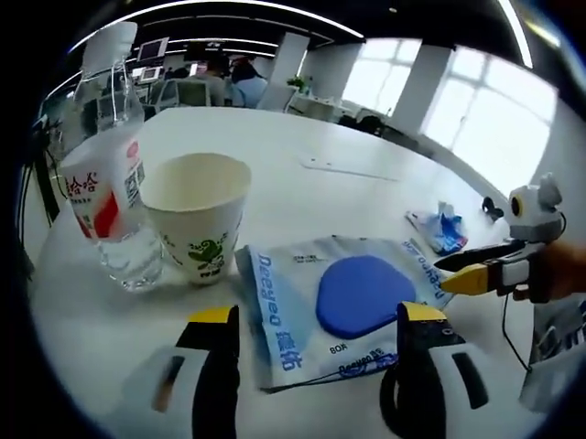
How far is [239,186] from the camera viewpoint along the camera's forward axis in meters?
0.12

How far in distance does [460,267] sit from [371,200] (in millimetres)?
187

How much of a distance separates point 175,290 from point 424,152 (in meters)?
2.79

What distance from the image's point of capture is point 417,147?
6.779 ft

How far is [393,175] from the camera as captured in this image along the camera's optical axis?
0.50 m

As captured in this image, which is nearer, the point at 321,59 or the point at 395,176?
the point at 395,176

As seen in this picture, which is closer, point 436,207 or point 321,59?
point 436,207

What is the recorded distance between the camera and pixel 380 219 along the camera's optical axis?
0.29 metres

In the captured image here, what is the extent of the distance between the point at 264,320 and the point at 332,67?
18.559ft

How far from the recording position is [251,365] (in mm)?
99

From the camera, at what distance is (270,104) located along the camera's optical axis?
1.61m

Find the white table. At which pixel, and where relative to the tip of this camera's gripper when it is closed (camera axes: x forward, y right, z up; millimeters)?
(301,187), offset (164, -13, 108)

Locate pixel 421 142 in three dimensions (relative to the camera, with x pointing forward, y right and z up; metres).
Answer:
(2.338, 1.608, 1.231)

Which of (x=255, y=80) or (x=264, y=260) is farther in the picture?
(x=255, y=80)

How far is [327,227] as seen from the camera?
23.4 cm

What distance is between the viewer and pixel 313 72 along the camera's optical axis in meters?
4.53

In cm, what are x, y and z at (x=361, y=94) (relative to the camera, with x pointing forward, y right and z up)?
(330.6, 102.7, 275.4)

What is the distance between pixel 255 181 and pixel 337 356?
23.9cm
